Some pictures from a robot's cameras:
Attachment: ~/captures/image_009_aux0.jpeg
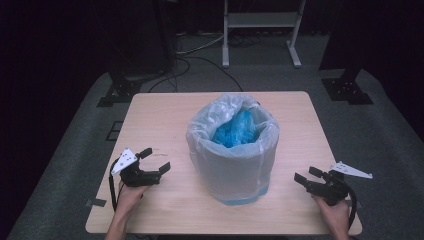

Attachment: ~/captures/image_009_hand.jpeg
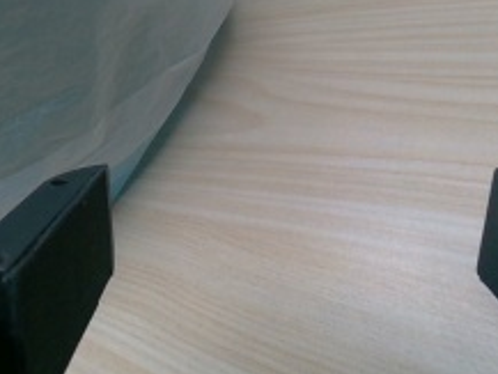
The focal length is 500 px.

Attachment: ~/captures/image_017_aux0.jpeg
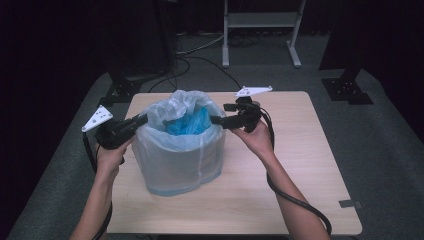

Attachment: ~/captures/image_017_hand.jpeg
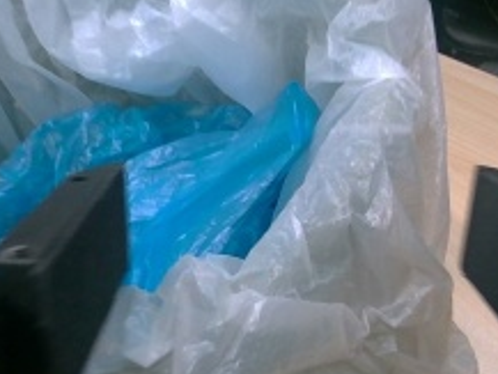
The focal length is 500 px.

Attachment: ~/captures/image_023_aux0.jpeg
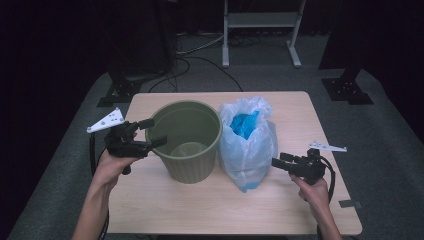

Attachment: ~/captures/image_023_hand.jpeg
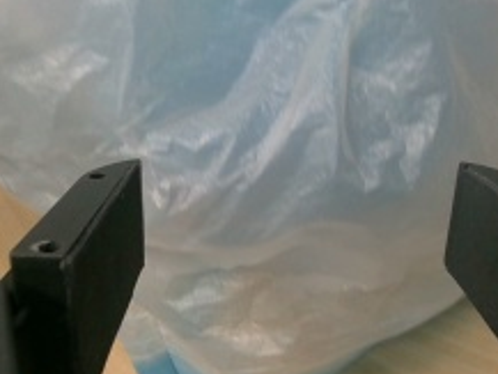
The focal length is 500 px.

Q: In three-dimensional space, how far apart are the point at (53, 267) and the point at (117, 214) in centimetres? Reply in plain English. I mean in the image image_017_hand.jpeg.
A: The distance from the point at (53, 267) to the point at (117, 214) is 2.5 cm.
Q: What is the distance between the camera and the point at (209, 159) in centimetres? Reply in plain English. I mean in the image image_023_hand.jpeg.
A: The depth at the point at (209, 159) is 11.7 cm.
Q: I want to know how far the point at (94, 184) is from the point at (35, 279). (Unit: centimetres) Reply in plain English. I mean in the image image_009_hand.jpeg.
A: The estimated distance from the point at (35, 279) to the point at (94, 184) is 2.2 cm.
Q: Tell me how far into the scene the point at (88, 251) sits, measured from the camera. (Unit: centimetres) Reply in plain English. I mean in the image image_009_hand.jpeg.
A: The depth of the point at (88, 251) is 8.3 cm.
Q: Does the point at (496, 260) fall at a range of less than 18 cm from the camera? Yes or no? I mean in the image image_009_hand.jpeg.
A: Yes
